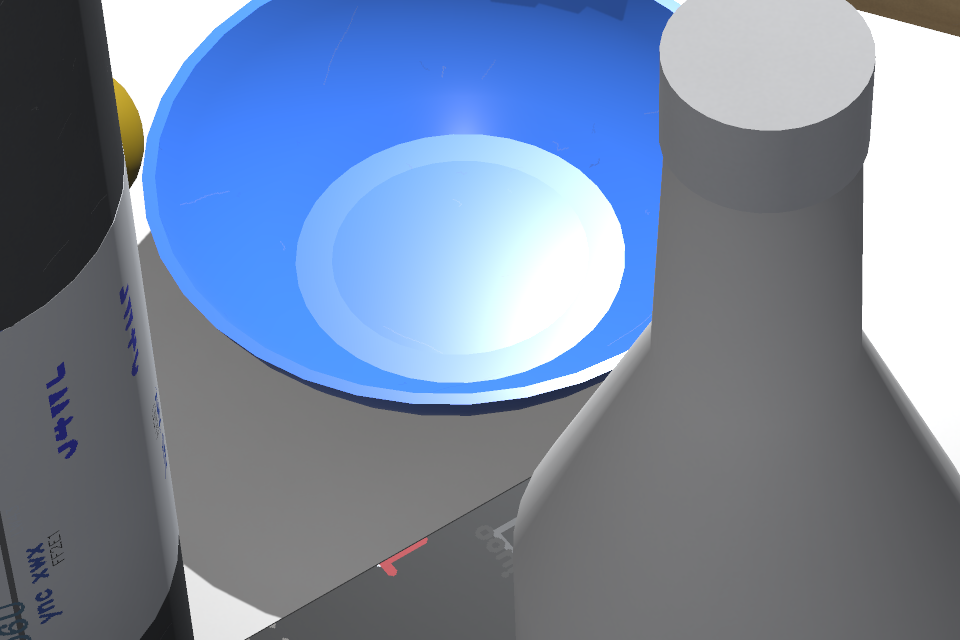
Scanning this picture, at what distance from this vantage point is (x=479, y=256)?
915 millimetres

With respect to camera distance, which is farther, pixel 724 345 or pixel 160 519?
pixel 160 519

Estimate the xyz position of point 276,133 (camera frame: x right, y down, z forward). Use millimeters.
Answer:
(-48, -44, 927)

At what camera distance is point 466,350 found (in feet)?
2.941

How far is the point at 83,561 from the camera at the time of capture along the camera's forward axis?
2.520 ft

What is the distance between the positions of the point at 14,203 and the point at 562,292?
243 millimetres

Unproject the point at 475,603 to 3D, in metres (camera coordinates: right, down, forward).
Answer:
(-0.001, 0.058, 0.805)

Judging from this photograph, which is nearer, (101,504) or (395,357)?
(101,504)

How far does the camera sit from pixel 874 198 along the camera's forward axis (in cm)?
92.8

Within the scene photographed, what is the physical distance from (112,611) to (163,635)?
0.097 ft

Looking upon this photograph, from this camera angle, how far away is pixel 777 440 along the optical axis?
22.98 inches

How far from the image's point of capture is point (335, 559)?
2.836 feet

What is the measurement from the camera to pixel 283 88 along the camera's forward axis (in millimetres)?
929

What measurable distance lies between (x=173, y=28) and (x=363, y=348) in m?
0.119

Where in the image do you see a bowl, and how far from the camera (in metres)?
(418, 193), 0.928 metres

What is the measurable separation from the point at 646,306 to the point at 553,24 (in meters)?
0.082

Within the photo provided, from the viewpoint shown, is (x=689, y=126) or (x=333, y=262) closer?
(x=689, y=126)

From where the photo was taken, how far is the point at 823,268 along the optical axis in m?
0.561
